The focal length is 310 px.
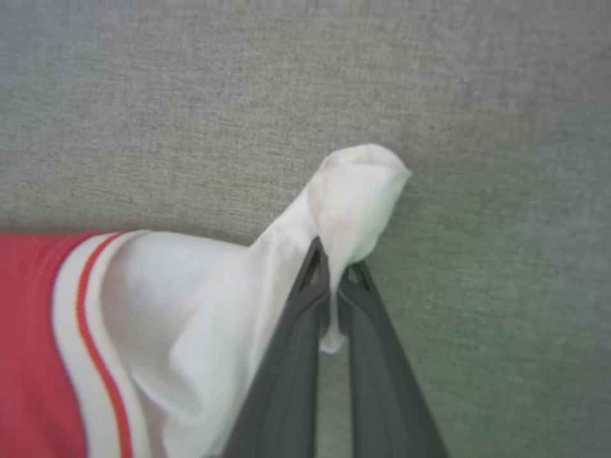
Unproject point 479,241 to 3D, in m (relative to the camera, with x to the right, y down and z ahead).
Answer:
(0.054, 0.004, 0.093)

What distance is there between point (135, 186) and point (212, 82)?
0.047m

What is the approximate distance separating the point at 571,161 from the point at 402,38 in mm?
64

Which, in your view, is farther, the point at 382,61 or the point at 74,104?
the point at 74,104

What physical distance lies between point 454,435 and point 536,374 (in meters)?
0.034

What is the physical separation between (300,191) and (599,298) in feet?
0.327

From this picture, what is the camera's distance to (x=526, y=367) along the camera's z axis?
9.3 centimetres

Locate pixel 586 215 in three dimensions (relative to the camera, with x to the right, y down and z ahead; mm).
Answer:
(85, -4, 85)

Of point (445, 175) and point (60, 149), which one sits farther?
point (60, 149)

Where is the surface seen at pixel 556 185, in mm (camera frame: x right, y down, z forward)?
(76, -13, 87)

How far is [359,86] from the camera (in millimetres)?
97

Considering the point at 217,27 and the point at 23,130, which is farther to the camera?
the point at 23,130

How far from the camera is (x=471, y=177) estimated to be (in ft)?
0.301

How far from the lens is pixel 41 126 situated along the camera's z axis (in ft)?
0.421

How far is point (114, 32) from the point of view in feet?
0.386

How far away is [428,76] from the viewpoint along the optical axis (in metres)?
0.092

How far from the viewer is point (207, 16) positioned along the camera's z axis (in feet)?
0.355

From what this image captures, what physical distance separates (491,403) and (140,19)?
18.2cm

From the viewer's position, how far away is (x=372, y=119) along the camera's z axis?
0.097 m

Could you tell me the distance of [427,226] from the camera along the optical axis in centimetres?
9.6
